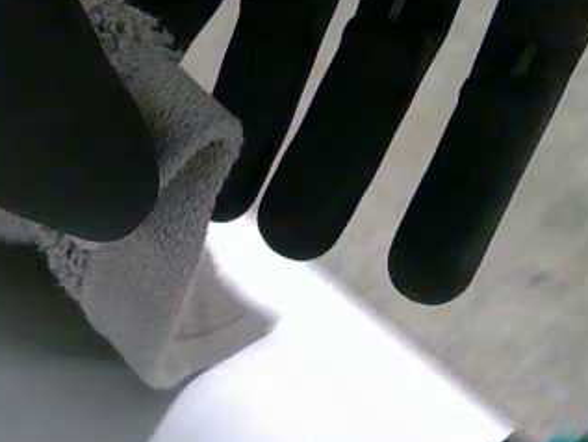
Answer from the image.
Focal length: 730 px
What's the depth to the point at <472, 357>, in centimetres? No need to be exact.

Roughly 61 cm

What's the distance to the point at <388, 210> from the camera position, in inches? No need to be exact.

Roughly 24 in

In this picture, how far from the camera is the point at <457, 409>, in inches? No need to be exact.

Roughly 22 in

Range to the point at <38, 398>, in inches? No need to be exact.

Roughly 10 in

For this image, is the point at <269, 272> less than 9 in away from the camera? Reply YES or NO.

NO

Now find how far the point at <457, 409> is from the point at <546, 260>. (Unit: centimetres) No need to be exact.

Roughly 13 cm

